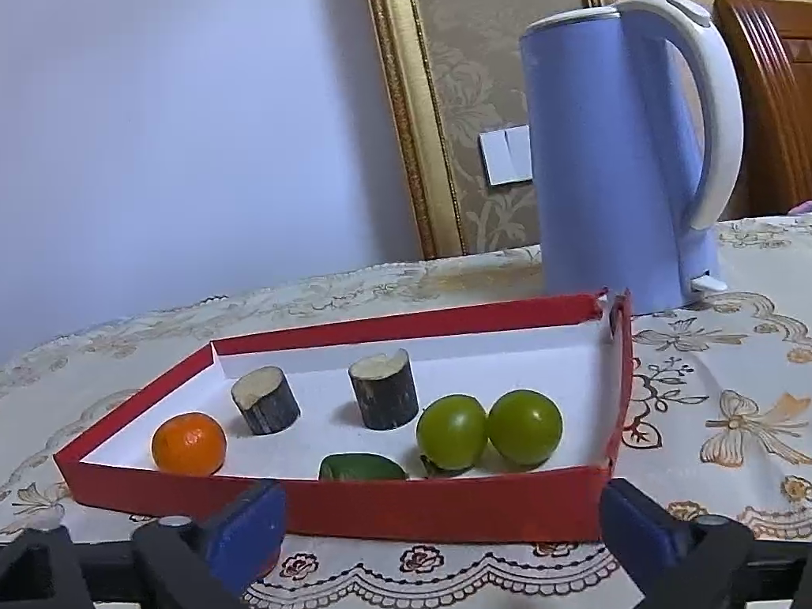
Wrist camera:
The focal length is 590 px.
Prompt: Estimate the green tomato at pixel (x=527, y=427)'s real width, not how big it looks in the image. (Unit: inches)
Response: 1.3

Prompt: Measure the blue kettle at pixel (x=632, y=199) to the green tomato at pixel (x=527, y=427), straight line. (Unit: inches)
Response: 8.8

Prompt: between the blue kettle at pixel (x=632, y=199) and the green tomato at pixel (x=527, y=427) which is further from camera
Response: blue kettle

